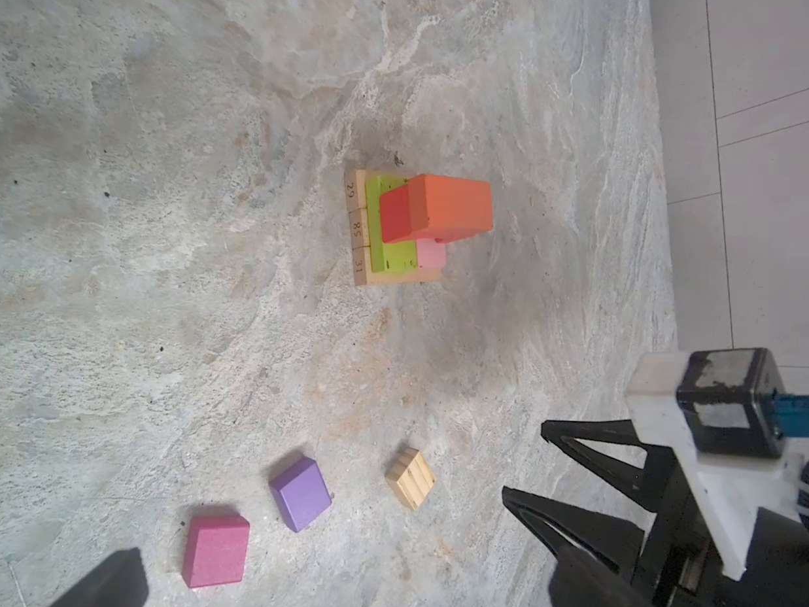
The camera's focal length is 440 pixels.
Q: The magenta cube at x=216, y=554 should sit in the middle of the final image. Adding canvas is not allowed, only trimming: which side, left or right?
A: right
Q: Suppose a coordinate system puts the magenta cube at x=216, y=554 at a higher x than the orange block at x=443, y=208. Toward which image side, left or right, does x increase?
A: left
Q: When pixel columns are numbered from the left, which object has the smaller column index, the purple cube at x=299, y=486 or the orange block at x=443, y=208?
A: the purple cube
